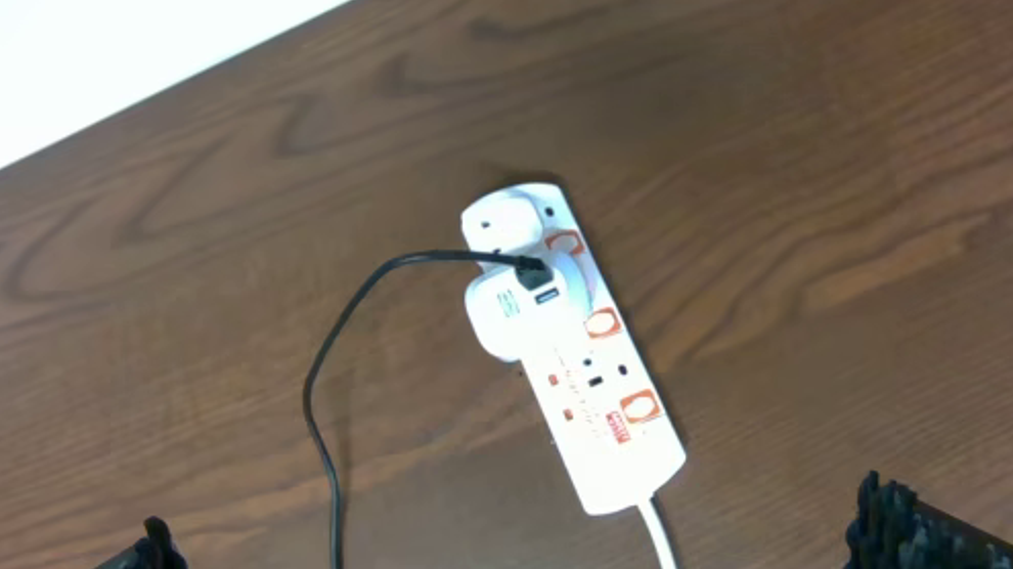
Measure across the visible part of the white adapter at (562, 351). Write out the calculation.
Physical size ≈ 20.7 cm
Edge pixels: (487, 195), (635, 503)
Size in pixels = √((635 - 487)² + (503 - 195)²) = 342 px
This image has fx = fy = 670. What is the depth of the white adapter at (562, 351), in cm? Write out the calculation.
Depth = focal length · physical size / size in pixels = 670 · 20.7 / 342 = 40.6 cm
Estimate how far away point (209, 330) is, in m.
0.472
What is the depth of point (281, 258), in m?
0.474
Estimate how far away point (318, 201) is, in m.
0.479
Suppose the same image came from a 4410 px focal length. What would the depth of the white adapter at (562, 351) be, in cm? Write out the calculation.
Depth = focal length · physical size / size in pixels = 4410 · 20.7 / 342 = 266.9 cm
